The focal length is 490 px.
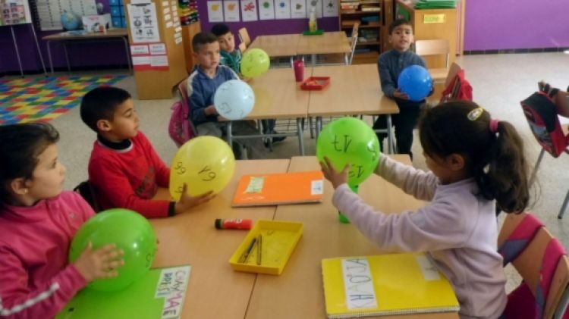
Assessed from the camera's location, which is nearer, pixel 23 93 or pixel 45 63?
pixel 23 93

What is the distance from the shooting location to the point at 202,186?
5.48 feet

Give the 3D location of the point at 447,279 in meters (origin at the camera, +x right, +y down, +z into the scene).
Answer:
(0.40, 0.30, 1.22)

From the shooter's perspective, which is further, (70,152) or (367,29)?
(367,29)

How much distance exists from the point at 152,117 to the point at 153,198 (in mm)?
3561

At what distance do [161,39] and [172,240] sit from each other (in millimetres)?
4703

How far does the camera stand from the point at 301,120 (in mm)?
3172

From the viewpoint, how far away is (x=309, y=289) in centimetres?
123

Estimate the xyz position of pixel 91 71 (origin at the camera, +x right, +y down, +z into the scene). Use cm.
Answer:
(-310, -141, 788)

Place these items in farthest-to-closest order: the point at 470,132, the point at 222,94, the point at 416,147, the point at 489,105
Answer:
the point at 489,105 > the point at 416,147 > the point at 222,94 > the point at 470,132

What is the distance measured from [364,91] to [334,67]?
82 centimetres

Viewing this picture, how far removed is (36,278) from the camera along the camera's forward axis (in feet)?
4.28

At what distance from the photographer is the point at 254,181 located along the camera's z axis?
6.10ft

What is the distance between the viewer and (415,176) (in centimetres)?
157

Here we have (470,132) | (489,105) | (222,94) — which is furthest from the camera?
(489,105)

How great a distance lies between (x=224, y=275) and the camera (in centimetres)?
132

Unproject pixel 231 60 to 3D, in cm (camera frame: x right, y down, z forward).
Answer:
(-42, -79, 389)

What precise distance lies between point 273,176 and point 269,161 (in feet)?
0.72

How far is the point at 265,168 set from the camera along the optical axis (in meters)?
2.01

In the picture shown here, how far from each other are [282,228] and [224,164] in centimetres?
34

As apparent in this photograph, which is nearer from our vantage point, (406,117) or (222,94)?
(222,94)

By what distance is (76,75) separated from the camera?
7645 millimetres

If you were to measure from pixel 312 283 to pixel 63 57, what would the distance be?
7896mm
